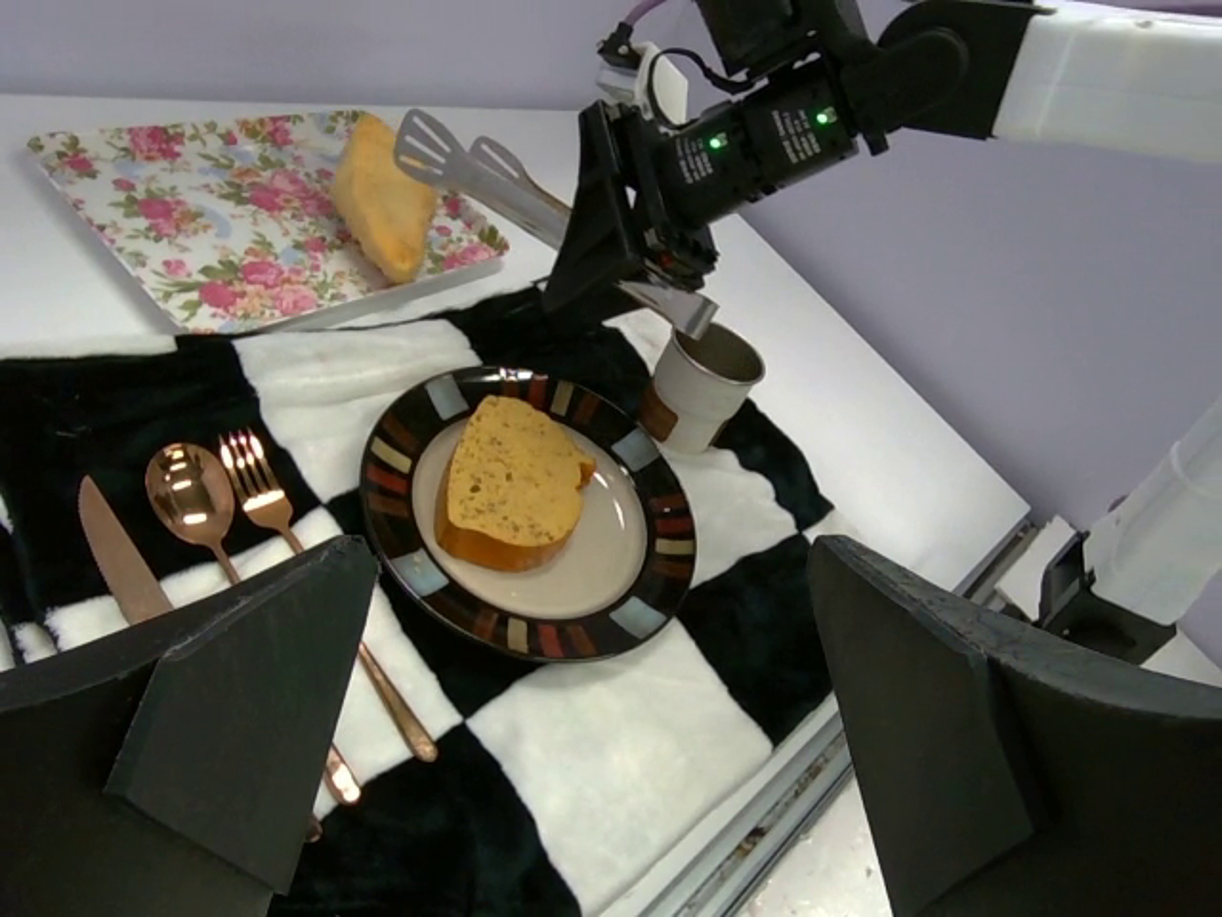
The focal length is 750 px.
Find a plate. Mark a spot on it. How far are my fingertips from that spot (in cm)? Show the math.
Where the fingertips would meet: at (587, 550), depth ≈ 14.9 cm
Plate: at (617, 581), depth ≈ 47.8 cm
Ahead = object depth - fingertip depth = 47.8 - 14.9 = 32.9 cm
Right of the fingertips ≈ 0.7 cm
Down from the fingertips ≈ 5.5 cm
Straight-line distance = √(ahead² + right² + down²) = √(32.9² + 0.7² + 5.5²) = 33.4 cm
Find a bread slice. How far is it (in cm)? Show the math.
Location: (516, 478)
Edge pixels: (449, 466), (581, 510)
Apparent size = √((581 - 449)² + (510 - 466)²) = 139 px
Real size ≈ 8.6 cm
Distance = focal length · real size / apparent size = 750 · 8.6 / 139 = 46.4 cm
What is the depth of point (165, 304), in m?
0.47
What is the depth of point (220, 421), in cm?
42.8
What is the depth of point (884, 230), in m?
0.83
